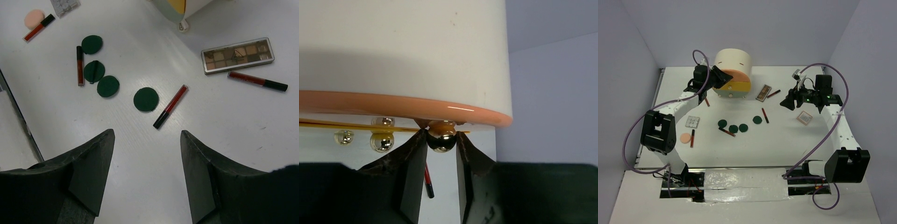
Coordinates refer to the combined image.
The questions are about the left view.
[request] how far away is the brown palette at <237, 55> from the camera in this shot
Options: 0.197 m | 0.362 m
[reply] 0.362 m
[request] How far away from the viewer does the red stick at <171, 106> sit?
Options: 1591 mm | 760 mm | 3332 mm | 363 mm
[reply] 363 mm
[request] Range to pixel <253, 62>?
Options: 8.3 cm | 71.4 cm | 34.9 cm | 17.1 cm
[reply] 34.9 cm
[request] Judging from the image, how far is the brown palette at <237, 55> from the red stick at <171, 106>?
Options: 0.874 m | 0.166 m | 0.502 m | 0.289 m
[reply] 0.166 m
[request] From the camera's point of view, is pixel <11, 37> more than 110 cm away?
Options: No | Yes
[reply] No
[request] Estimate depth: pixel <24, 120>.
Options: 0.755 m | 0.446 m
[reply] 0.446 m
